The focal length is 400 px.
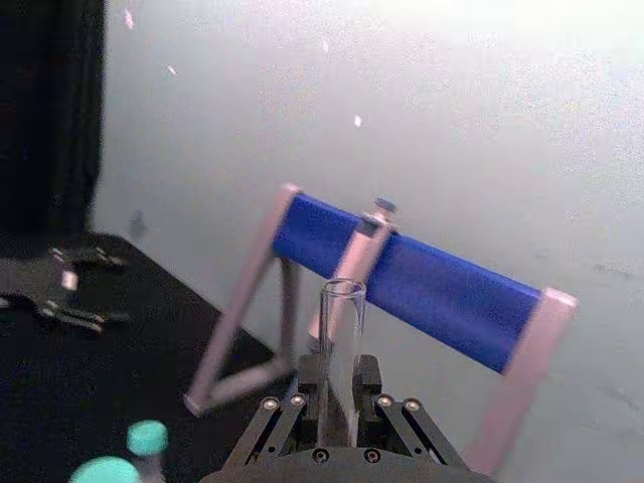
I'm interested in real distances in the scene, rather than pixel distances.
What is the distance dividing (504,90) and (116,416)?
20.78 inches

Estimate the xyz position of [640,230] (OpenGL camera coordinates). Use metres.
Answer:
(0.274, 0.009, -0.336)

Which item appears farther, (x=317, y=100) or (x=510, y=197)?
(x=317, y=100)

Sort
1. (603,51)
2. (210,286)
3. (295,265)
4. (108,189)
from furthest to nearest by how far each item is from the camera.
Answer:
(108,189)
(210,286)
(295,265)
(603,51)

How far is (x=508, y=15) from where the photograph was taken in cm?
38.4

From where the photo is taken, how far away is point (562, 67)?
361 millimetres

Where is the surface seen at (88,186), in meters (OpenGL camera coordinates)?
(-0.554, 0.132, -0.942)

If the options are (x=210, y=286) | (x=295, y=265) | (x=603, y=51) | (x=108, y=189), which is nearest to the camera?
(x=603, y=51)

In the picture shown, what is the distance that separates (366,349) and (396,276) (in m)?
0.198

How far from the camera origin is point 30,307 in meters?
0.366

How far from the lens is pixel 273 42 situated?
1.889 feet

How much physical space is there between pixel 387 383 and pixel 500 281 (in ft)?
0.820

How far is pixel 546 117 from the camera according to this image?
1.219 feet

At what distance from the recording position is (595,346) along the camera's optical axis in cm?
36.1

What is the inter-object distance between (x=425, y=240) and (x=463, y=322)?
0.516 feet

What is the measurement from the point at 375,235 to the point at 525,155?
0.584ft

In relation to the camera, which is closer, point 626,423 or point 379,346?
point 626,423

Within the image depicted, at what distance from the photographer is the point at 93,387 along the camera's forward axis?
17.76 inches

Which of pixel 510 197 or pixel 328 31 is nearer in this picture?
pixel 510 197

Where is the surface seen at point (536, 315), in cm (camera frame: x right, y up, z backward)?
(15.6, -5.3, -28.3)

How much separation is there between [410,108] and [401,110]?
0.010 meters

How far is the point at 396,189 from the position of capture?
0.474 m

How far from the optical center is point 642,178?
1.089 ft
